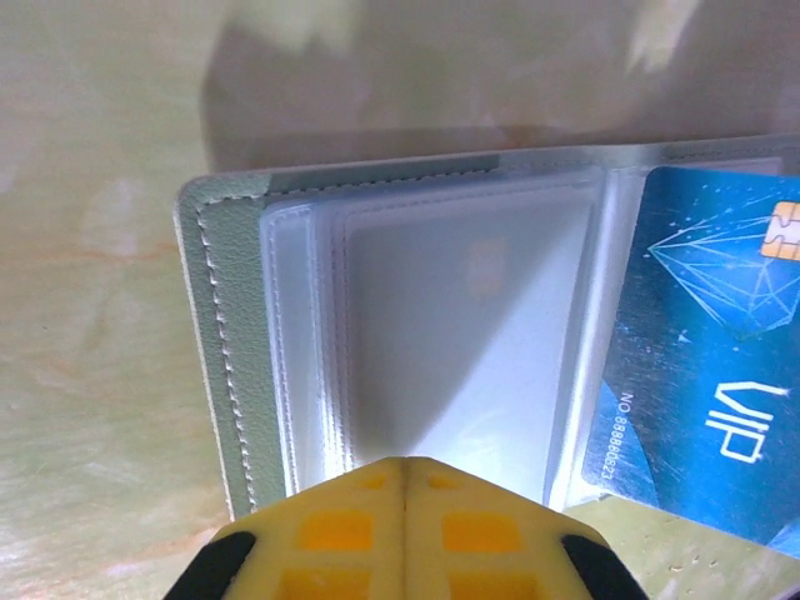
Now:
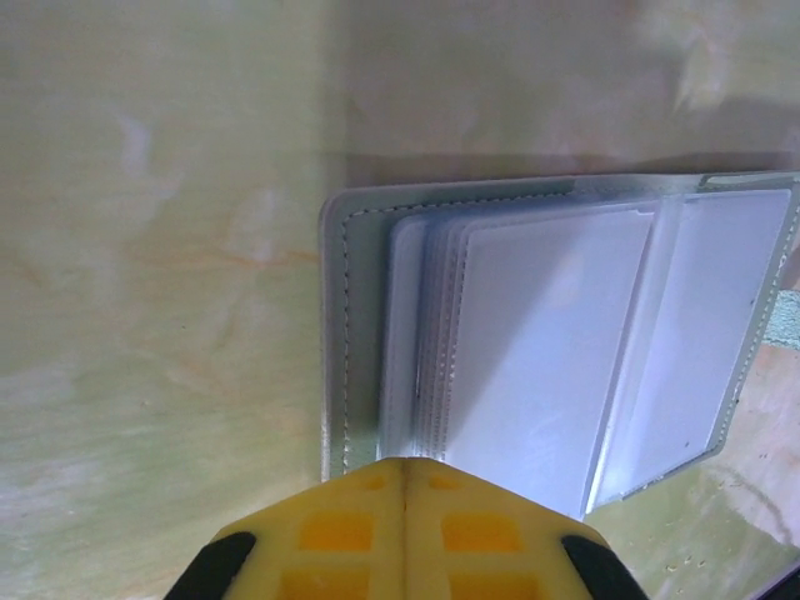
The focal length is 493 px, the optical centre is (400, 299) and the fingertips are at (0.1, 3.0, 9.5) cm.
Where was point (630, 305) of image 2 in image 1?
[577, 291]
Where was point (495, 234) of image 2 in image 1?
[381, 218]
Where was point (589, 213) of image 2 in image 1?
[508, 191]
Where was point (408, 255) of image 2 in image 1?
[280, 244]
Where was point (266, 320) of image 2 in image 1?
[142, 318]
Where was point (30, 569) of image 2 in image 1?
out of view
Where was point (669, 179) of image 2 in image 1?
[625, 150]
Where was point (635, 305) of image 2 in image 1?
[588, 291]
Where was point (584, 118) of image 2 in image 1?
[510, 84]
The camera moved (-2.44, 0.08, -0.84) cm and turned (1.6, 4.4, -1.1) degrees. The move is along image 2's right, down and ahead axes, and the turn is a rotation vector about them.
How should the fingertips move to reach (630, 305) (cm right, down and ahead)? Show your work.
Match in image 1: (577, 291)
Lens distortion: small
Without the rotation = (577, 291) rotated by (-1.6, -4.4, 1.1) degrees = (535, 308)
Shift in x = 535 − 630 = -95 px
Pixels from centre = 535 − 400 = 135 px
Depth = (focal length × move right − pixels from centre × move ahead) ÷ shift = (493 × (-2.44) − 135 × (-0.84)) ÷ (-95) = (-1202.92 − (-113.4)) ÷ (-95) = -1089.52 ÷ (-95) = 11.5 cm
Right of the camera = (x − centre x) × depth ÷ focal length = (630 − 400) × 11.5 ÷ 493 = 5.4 cm
Down from the camera = (y − centre y) × depth ÷ focal length = (305 − 299) × 11.5 ÷ 493 = 0.1 cm
From the fingertips = (right, down, depth) − fingertips = (5.4, 0.1, 11.5) − (0.1, 3.0, 9.5) = (5.3, -2.9, 2.0) cm
Between the fingers? no
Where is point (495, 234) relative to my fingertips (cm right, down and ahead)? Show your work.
Match in image 1: (381, 218)
Lens distortion: small
Without the rotation = (381, 218) rotated by (-1.6, -4.4, 1.1) degrees = (344, 231)
Shift in x = 344 − 495 = -151 px
Pixels from centre = 344 − 400 = -56 px
Depth = (focal length × move right − pixels from centre × move ahead) ÷ shift = (493 × (-2.44) − (-56) × (-0.84)) ÷ (-151) = (-1202.92 − 47.04) ÷ (-151) = -1249.96 ÷ (-151) = 8.3 cm
Right of the camera = (x − centre x) × depth ÷ focal length = (495 − 400) × 8.3 ÷ 493 = 1.6 cm
Down from the camera = (y − centre y) × depth ÷ focal length = (234 − 299) × 8.3 ÷ 493 = -1.1 cm
From the fingertips = (right, down, depth) − fingertips = (1.6, -1.1, 8.3) − (0.1, 3.0, 9.5) = (1.5, -4.1, -1.2) cm
Between the fingers? no
